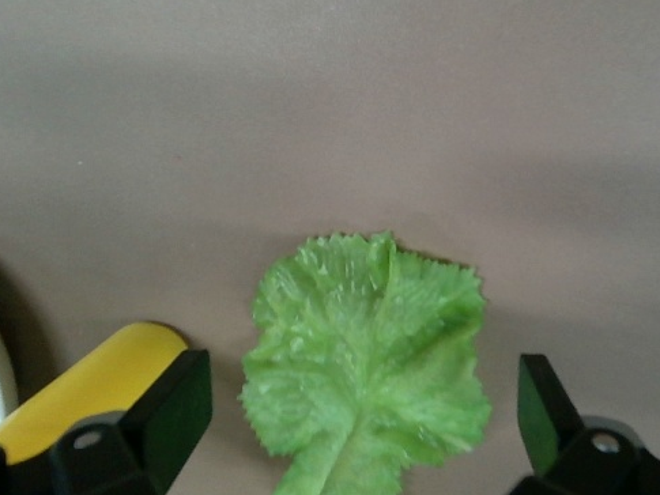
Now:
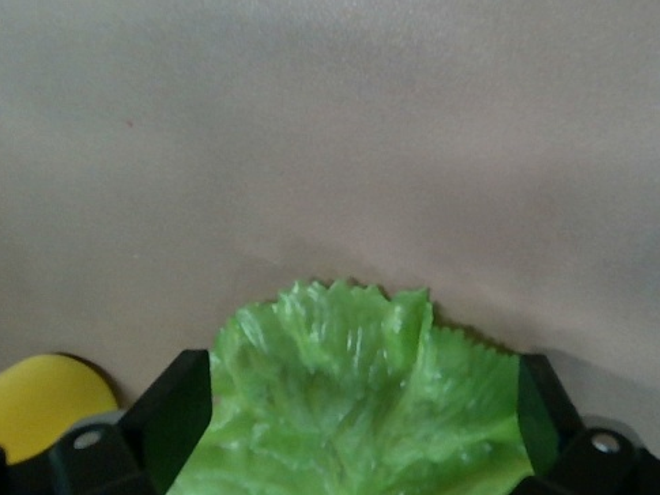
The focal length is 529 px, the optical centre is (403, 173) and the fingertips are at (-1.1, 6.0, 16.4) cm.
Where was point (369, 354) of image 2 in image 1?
[360, 277]
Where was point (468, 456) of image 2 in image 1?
[430, 329]
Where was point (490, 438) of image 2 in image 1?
[442, 317]
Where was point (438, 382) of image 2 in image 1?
[404, 286]
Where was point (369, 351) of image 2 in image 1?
[360, 275]
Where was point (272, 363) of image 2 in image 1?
[299, 294]
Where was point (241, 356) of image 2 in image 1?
[278, 294]
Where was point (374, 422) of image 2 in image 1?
[369, 319]
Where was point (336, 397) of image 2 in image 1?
[344, 308]
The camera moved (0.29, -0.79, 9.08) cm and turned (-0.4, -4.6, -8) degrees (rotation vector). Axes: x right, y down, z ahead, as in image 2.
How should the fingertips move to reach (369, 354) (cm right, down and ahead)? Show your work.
Same point in image 1: (360, 277)
Lens distortion: small
With the camera's turn undone = (360, 277) rotated by (0.4, 4.6, 8) degrees = (389, 269)
Parallax in y = 269 - 354 = -85 px
Pixels from centre = 269 - 173 = 96 px
Depth = (focal length * move down - pixels from centre * move ahead) / parallax = (529 * (-0.79) - 96 * 9.08) / (-85) = (-417.91 - 871.68) / (-85) = -1289.59 / (-85) = 15.2 cm
Right of the camera = (x - centre x) * depth / focal length = (369 - 403) * 15.2 / 529 = -1.0 cm
Down from the camera = (y - centre y) * depth / focal length = (354 - 173) * 15.2 / 529 = 5.2 cm
Offset = (right, down, depth) - fingertips = (-1.0, 5.2, 15.2) - (-1.1, 6.0, 16.4) = (0.1, -0.8, -1.2) cm
Between the fingers? yes
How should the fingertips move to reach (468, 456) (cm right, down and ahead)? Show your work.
Same point in image 1: (430, 329)
Lens distortion: small
With the camera's turn undone = (430, 329) rotated by (0.4, 4.6, 8) degrees = (451, 331)
Parallax in y = 331 - 456 = -125 px
Pixels from centre = 331 - 173 = 158 px
Depth = (focal length * move down - pixels from centre * move ahead) / parallax = (529 * (-0.79) - 158 * 9.08) / (-125) = (-417.91 - 1434.64) / (-125) = -1852.55 / (-125) = 14.8 cm
Right of the camera = (x - centre x) * depth / focal length = (468 - 403) * 14.8 / 529 = 1.8 cm
Down from the camera = (y - centre y) * depth / focal length = (456 - 173) * 14.8 / 529 = 7.9 cm
Offset = (right, down, depth) - fingertips = (1.8, 7.9, 14.8) - (-1.1, 6.0, 16.4) = (2.9, 1.9, -1.6) cm
Between the fingers? no
